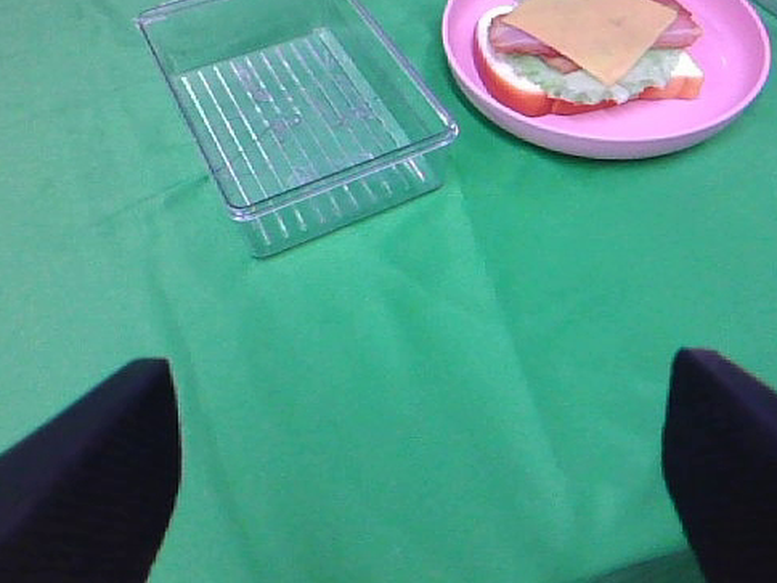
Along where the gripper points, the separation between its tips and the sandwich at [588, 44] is 39.8 centimetres.
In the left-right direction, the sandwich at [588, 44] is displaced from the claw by 11.2 centimetres to the right.
